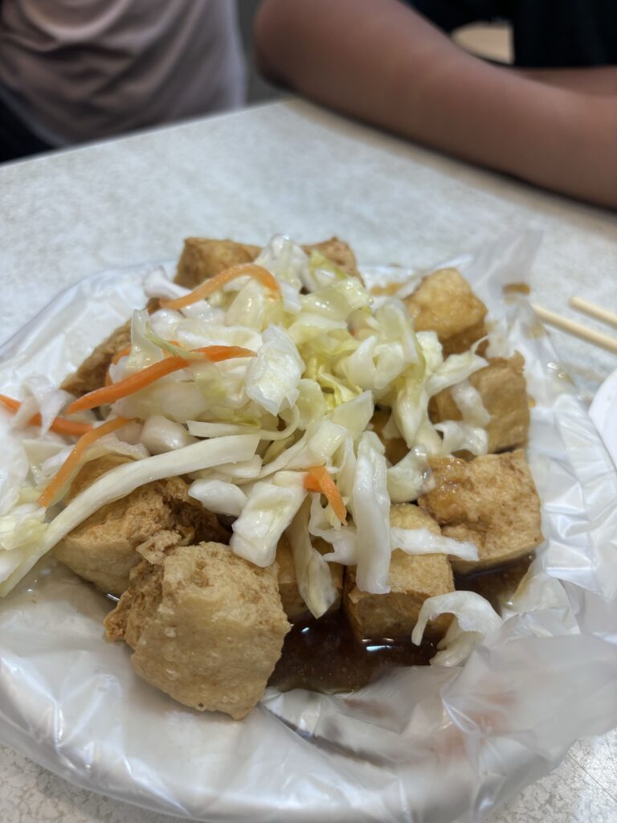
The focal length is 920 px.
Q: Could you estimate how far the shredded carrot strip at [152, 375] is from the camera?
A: 234 mm
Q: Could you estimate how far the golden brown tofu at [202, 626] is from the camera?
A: 205 mm
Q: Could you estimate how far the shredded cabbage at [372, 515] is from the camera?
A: 229 mm
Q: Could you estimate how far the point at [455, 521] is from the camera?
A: 255 mm
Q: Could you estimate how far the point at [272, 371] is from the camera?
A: 236 mm
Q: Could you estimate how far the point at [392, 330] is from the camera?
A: 267 mm
